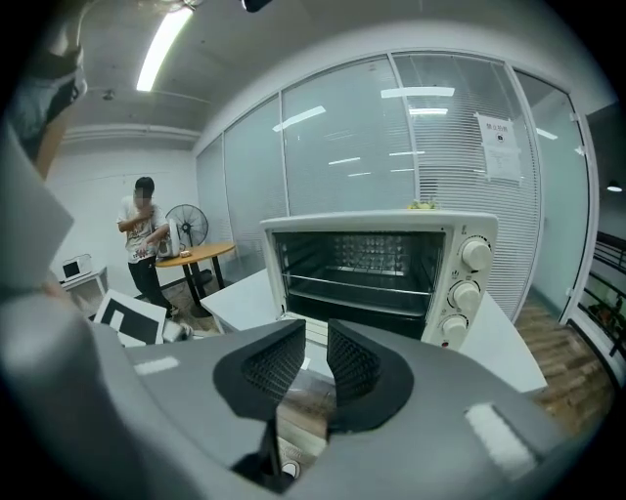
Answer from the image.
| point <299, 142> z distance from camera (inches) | 46.3 |
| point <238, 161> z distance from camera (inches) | 63.3 |
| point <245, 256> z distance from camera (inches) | 77.8 |
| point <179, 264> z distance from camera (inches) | 44.0 |
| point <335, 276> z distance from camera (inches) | 18.3 |
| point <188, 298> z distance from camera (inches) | 70.3 |
